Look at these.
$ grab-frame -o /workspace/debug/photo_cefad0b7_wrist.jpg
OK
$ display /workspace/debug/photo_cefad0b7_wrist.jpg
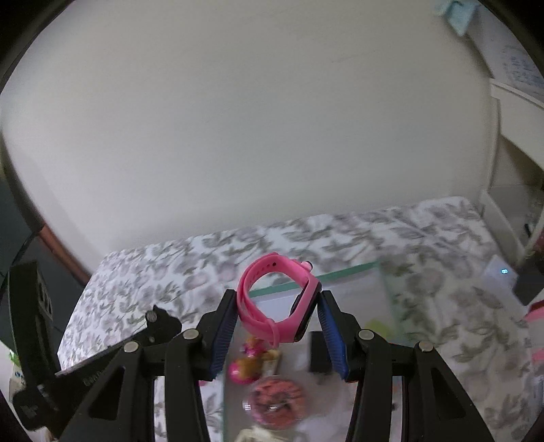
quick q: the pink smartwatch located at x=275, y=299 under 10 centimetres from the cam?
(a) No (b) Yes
a

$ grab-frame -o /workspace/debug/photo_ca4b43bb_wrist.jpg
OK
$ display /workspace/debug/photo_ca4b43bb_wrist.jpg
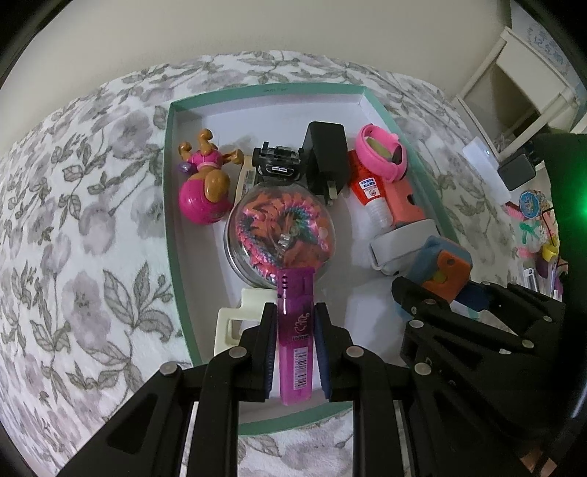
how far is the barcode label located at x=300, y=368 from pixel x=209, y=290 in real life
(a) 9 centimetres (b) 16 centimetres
a

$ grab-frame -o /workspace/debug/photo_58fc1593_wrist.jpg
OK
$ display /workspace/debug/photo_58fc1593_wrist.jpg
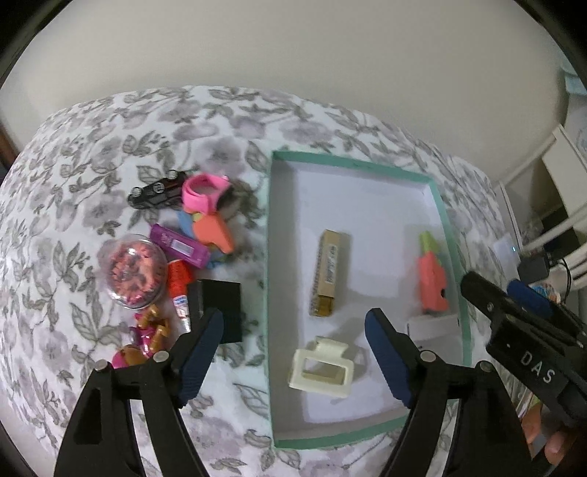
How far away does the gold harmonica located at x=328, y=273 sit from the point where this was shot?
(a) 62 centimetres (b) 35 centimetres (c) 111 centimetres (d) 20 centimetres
d

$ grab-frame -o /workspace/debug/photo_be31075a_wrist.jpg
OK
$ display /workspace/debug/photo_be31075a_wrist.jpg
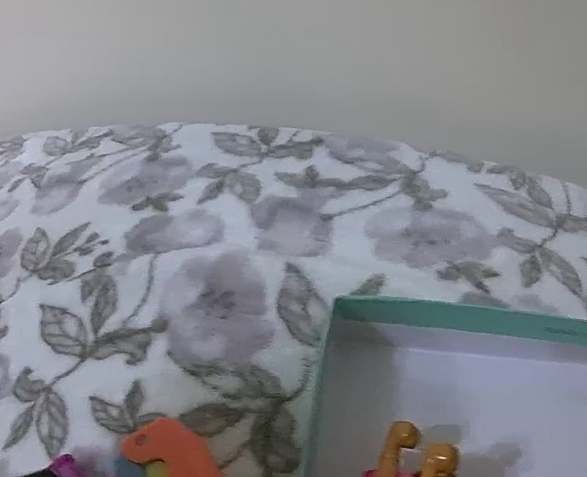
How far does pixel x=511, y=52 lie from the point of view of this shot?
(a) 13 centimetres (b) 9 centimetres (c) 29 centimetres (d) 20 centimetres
c

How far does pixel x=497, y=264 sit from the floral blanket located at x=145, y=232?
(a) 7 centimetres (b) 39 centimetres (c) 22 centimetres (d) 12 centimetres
c

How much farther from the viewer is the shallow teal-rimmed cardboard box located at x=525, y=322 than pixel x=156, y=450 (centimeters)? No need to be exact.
3 centimetres

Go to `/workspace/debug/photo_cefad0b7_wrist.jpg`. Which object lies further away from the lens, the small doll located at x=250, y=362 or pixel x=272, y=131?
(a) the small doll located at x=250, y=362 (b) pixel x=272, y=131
b

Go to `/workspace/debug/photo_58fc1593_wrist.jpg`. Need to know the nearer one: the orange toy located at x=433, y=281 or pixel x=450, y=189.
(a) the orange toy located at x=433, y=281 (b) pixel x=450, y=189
a

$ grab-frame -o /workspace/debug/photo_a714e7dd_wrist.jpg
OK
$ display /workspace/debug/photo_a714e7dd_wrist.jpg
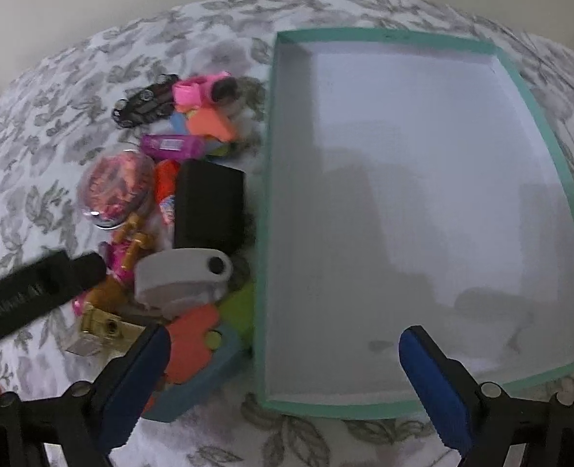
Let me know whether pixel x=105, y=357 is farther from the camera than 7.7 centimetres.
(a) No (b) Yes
b

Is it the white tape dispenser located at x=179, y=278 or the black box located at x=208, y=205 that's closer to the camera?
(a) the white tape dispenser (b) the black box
a

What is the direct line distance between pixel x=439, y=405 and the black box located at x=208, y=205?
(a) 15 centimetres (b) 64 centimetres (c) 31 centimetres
a

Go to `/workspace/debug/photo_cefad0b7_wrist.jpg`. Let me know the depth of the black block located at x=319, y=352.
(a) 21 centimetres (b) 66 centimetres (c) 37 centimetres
a

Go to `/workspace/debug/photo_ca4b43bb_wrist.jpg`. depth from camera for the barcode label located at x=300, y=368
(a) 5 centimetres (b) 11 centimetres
b

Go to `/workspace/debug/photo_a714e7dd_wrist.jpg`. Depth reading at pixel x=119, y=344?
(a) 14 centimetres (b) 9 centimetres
a

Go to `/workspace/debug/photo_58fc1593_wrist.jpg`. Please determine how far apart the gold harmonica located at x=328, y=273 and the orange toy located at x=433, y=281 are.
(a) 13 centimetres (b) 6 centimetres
a

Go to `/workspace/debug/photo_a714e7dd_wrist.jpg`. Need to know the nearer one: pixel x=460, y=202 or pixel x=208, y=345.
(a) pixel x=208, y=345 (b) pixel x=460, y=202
a

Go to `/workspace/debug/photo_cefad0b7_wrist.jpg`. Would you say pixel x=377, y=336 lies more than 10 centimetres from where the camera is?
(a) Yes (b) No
b

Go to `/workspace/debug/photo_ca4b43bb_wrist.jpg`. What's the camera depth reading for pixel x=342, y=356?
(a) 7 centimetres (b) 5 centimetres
a

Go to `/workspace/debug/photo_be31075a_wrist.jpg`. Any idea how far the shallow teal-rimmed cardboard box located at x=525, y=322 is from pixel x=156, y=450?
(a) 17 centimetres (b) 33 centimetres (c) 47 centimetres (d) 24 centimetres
a

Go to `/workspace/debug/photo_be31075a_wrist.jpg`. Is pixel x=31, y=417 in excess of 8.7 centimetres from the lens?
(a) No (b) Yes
b

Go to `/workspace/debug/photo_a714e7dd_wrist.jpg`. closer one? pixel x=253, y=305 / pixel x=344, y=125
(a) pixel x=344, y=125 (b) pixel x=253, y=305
b

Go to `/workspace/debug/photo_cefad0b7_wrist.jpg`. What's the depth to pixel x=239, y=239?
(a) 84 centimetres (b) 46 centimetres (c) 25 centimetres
b

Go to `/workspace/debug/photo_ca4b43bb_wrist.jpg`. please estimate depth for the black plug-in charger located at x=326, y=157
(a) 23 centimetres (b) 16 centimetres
b

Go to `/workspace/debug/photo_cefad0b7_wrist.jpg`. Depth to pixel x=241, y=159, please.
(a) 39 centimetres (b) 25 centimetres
a

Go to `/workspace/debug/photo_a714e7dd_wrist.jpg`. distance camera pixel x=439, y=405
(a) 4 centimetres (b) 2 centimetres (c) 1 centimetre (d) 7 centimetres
d

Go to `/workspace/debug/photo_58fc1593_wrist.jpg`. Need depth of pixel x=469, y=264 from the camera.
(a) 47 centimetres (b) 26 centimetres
b

